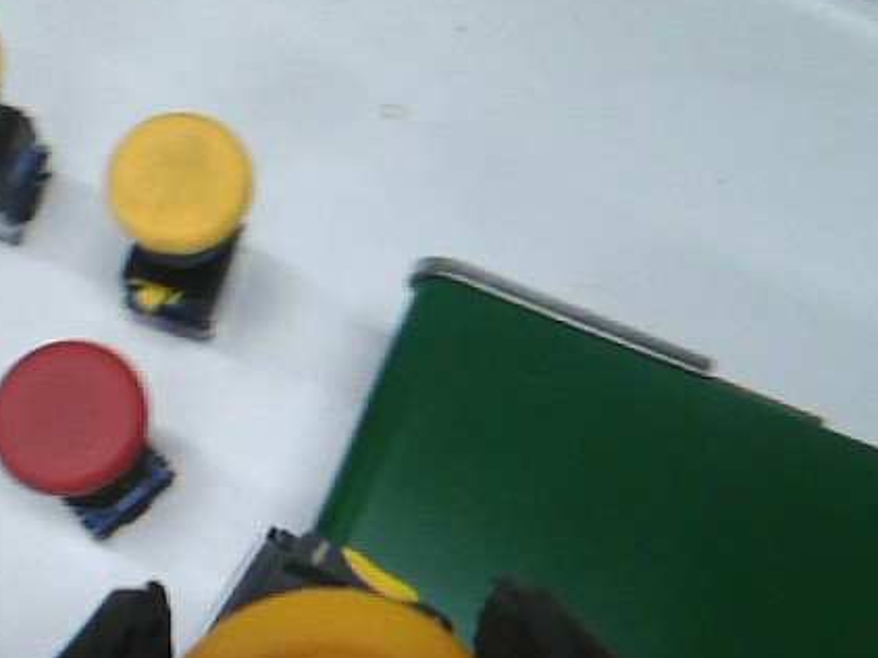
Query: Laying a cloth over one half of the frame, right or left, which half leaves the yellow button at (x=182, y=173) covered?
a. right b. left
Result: b
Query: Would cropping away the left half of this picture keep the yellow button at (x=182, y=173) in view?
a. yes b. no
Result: b
